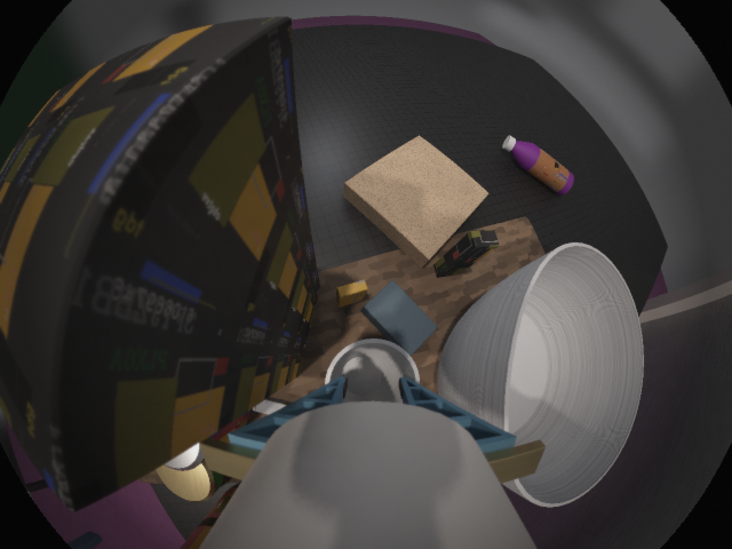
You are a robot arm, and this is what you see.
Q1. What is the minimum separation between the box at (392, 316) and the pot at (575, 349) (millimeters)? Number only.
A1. 17

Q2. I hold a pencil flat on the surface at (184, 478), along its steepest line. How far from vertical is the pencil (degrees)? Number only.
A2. 90

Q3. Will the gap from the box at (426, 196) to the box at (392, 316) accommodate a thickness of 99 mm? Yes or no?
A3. No

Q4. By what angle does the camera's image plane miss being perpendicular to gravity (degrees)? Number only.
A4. 19

